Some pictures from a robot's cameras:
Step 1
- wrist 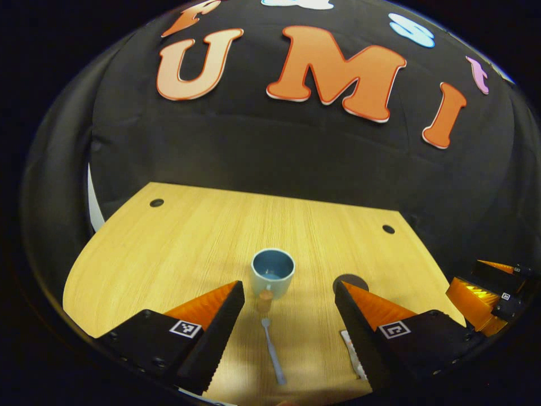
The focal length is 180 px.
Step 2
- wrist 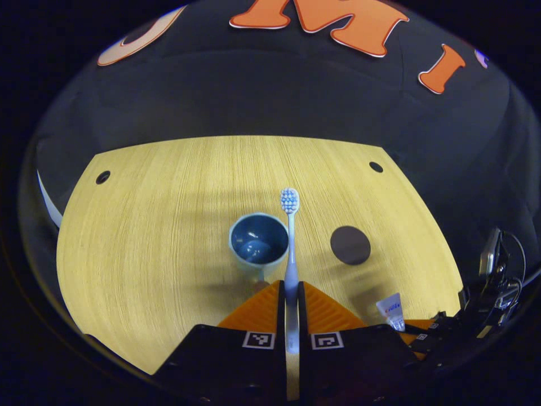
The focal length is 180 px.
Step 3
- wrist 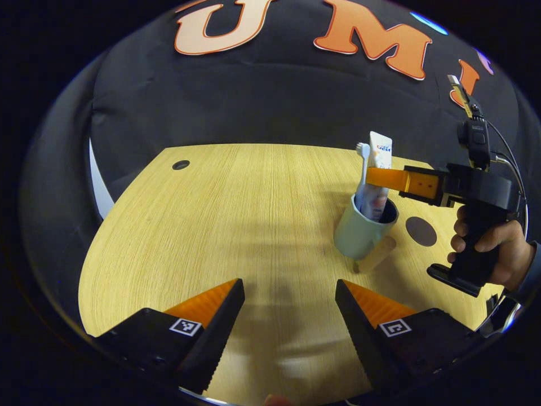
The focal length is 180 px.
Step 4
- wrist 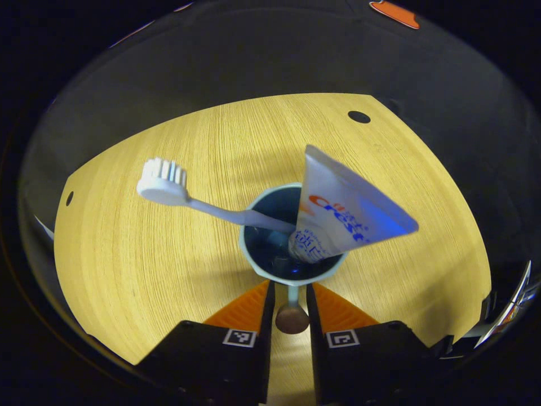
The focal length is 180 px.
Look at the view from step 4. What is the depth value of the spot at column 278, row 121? That's 35.5cm.
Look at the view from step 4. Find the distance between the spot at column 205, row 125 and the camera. That's 36.7cm.
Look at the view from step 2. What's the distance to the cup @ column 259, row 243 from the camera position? Approximately 29.9cm.
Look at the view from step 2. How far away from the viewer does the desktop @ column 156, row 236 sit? Estimated at 29.1cm.
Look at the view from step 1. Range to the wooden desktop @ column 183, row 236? About 41.7cm.
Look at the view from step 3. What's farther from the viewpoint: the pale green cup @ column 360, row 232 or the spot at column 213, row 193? That would be the spot at column 213, row 193.
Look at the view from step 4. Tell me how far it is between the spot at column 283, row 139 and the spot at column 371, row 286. Roughly 32.3cm.
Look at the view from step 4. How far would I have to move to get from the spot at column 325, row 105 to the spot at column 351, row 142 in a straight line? Around 15.7cm, point to point.
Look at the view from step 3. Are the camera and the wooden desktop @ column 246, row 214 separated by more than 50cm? No
